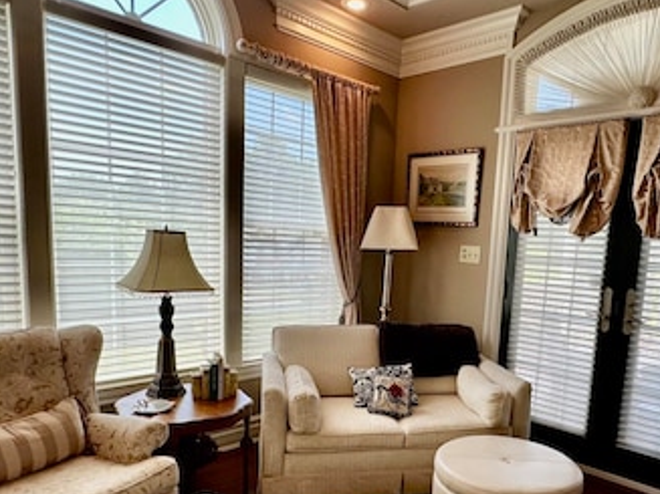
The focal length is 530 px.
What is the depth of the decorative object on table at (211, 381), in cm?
251.8
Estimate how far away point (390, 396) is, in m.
2.854
